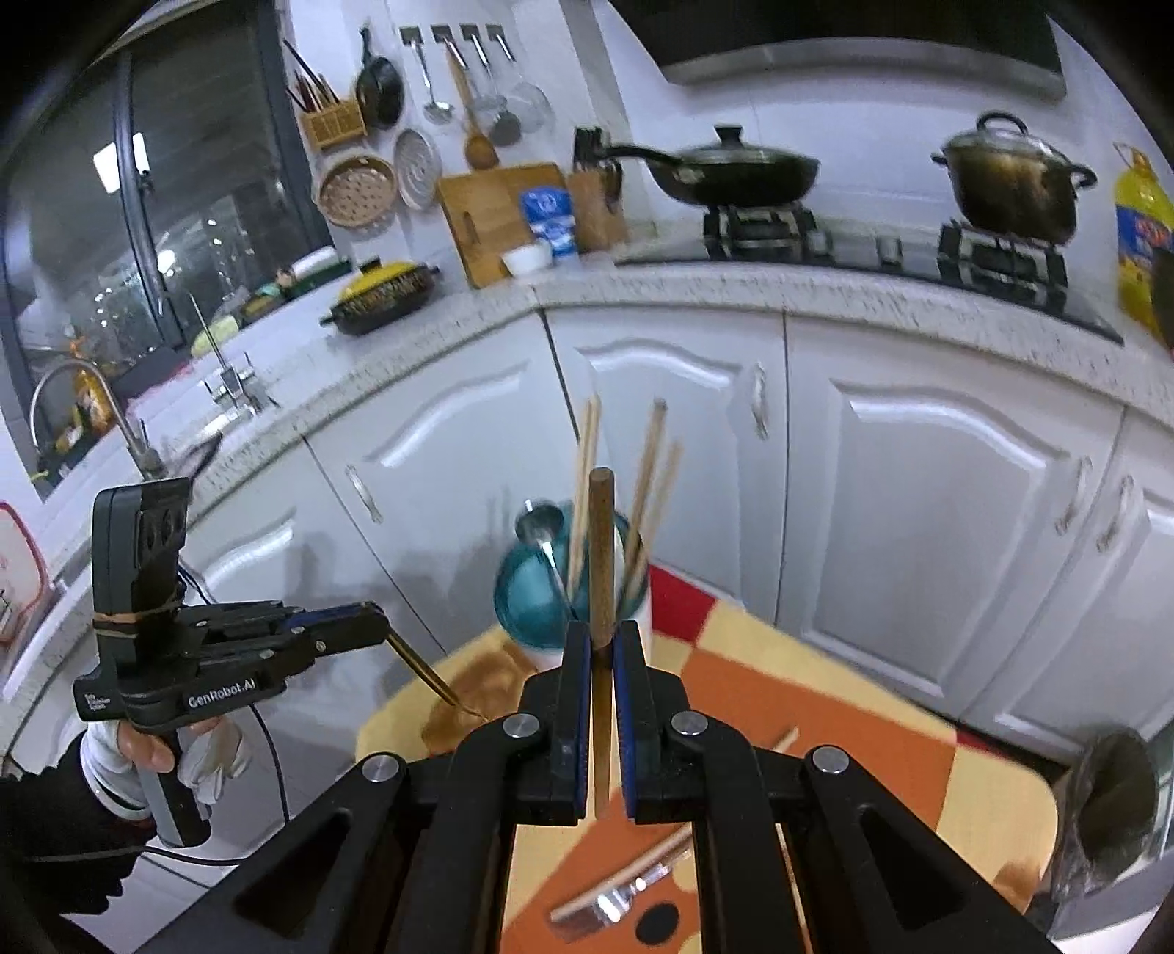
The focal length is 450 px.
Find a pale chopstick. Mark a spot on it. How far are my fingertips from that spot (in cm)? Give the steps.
Where the fingertips would meet: pixel (595, 645), depth: about 12.9 cm
Pale chopstick: pixel (588, 439), depth: about 34.4 cm
Forward = object depth - fingertip depth = 34.4 - 12.9 = 21.5 cm
Right of the fingertips: about -0.3 cm
Down from the fingertips: about -9.9 cm
Straight-line distance = sqrt(forward^2 + right^2 + down^2) = sqrt(21.5^2 + (-0.3)^2 + (-9.9)^2) = 23.7 cm
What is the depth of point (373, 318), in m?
0.825
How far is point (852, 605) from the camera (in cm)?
66.2
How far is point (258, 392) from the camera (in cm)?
79.3
